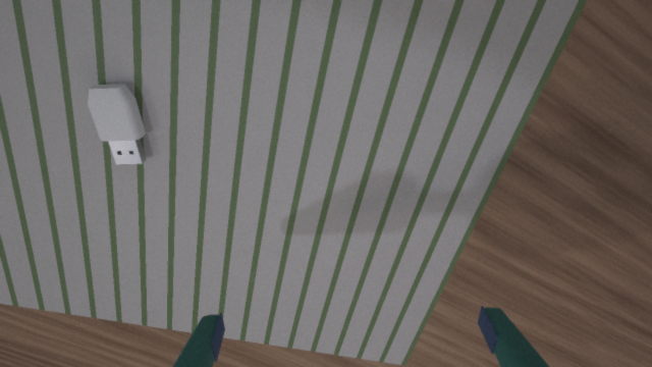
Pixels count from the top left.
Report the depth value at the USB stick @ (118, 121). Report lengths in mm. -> 158 millimeters
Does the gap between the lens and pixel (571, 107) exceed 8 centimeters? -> yes
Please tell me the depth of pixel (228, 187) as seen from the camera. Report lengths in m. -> 0.183 meters
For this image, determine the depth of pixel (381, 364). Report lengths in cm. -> 24.6 centimeters
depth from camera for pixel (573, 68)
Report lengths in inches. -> 6.1 inches
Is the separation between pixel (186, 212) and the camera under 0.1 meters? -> no
